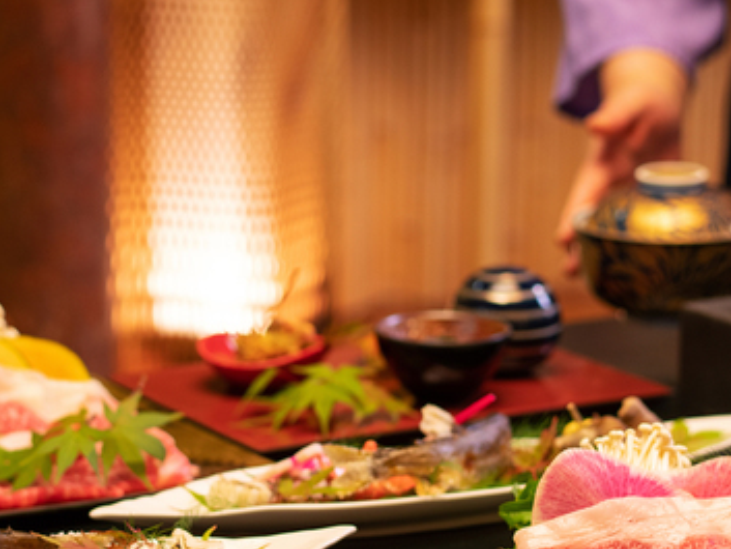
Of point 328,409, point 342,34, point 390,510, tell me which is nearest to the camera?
point 390,510

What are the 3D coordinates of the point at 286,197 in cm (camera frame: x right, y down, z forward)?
(-19, -18, 414)

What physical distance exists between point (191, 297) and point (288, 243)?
0.28 m

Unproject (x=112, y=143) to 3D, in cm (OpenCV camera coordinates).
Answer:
(-57, -29, 395)

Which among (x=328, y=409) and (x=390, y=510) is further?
(x=328, y=409)

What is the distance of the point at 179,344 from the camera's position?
13.3 feet

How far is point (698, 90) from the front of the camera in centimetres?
500

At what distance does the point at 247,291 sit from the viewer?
407 cm

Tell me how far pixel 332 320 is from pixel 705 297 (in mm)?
2692

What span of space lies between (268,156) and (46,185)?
0.75 metres

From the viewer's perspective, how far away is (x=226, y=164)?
4.00 meters

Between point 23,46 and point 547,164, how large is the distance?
1974 mm

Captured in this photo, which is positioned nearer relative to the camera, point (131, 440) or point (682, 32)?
point (131, 440)

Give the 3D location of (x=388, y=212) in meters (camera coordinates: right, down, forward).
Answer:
(0.06, -0.17, 4.83)

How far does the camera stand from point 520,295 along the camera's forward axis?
1.77 m

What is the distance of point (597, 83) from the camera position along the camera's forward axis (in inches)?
95.6

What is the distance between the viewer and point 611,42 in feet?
7.54

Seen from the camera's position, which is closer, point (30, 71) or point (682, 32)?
point (682, 32)

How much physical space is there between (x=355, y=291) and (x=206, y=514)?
3436 millimetres

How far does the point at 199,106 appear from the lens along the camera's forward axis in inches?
156

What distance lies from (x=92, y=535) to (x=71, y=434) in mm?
192

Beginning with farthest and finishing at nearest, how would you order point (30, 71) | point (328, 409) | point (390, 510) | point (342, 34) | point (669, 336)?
point (342, 34)
point (30, 71)
point (669, 336)
point (328, 409)
point (390, 510)

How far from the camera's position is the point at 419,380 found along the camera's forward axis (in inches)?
64.0
